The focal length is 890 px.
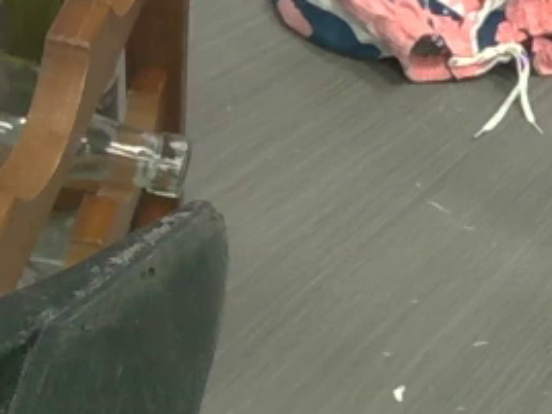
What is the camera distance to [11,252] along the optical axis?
0.957ft

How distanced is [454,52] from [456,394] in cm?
30.2

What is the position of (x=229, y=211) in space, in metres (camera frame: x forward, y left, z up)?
(0.625, 0.028, -0.002)

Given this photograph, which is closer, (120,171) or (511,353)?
(120,171)

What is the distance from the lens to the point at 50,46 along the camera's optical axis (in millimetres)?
331

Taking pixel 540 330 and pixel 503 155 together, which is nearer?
pixel 540 330

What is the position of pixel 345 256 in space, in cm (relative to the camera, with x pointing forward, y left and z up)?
(60.6, -4.8, -3.3)

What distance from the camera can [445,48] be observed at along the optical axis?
719mm

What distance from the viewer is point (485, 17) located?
0.741m

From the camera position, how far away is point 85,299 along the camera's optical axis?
4.23 inches

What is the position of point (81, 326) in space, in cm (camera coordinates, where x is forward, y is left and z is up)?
(10.5, 2.0, -1.3)

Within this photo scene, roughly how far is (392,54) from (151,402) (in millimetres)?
624

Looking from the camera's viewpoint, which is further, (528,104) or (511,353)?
(528,104)

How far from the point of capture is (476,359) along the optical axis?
1.841 ft

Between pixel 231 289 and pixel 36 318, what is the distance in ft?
1.590

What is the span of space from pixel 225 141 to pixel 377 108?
0.123m

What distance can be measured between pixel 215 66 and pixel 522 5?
0.260m

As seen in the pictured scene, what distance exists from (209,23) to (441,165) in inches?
9.07

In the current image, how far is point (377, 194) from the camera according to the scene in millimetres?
644

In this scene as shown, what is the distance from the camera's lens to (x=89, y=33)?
333 mm

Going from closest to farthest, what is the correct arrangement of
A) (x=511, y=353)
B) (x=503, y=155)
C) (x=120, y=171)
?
(x=120, y=171), (x=511, y=353), (x=503, y=155)

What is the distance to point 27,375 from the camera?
3.71 inches

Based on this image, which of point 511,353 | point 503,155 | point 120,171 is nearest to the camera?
point 120,171
